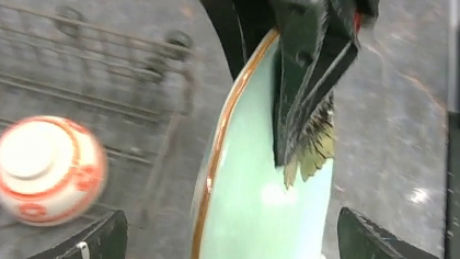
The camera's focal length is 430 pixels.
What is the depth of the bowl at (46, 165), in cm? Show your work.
True size ~ 10.5 cm
Opposite edges: (47, 116), (47, 225)
Apparent size = 225 - 116 = 109 px
Depth = focal length * true size / apparent size = 430 * 10.5 / 109 = 41.4 cm
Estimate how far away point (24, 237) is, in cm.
42.0
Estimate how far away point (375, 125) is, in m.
0.53
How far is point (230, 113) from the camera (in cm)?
16.0
